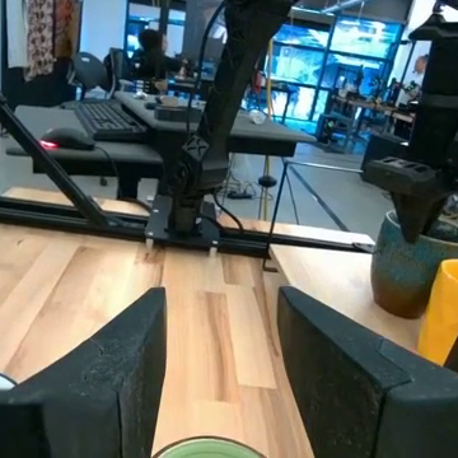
The mug at pixel [407, 261], left or right of the fingertips, and how much?
a: left: 24.4 centimeters
b: right: 24.4 centimeters
Answer:
b
